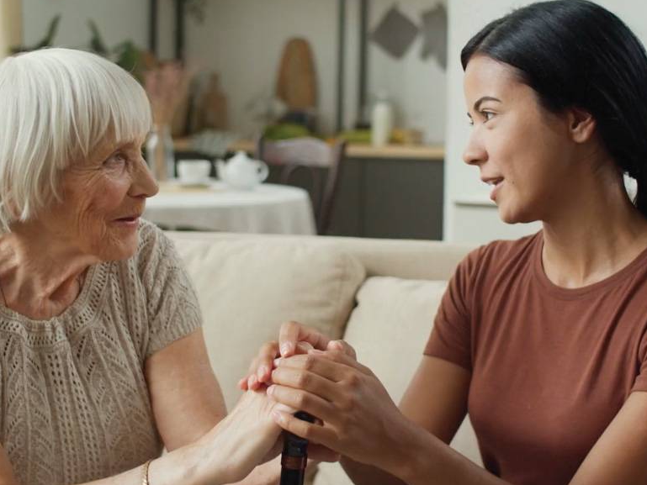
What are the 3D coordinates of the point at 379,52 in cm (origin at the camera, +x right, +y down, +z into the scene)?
(33, -110, 638)

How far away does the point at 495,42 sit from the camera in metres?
1.35

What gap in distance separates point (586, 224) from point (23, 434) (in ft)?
2.43

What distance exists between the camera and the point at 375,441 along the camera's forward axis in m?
1.17

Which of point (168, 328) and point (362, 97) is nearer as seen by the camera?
point (168, 328)

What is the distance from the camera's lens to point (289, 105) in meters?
6.52

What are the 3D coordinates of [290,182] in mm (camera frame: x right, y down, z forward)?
(-171, -311, 5750)

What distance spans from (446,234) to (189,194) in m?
0.99

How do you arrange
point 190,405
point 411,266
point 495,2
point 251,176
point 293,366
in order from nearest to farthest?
point 293,366 → point 190,405 → point 411,266 → point 495,2 → point 251,176

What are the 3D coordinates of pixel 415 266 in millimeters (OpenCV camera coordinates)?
(167, 43, 2008)

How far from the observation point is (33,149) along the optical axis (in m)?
1.30

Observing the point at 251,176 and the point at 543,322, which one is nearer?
the point at 543,322

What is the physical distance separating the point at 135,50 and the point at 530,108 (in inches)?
161

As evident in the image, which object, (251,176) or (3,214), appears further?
(251,176)

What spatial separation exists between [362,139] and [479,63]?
472 centimetres

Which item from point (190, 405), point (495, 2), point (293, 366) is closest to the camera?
point (293, 366)

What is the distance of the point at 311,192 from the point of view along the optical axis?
5.89 m

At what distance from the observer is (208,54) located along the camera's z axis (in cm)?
674

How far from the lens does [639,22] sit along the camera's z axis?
3.17 m

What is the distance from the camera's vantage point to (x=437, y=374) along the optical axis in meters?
1.49

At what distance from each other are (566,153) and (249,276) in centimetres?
78

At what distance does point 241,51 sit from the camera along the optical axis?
6680 mm

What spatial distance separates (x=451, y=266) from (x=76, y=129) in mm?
875
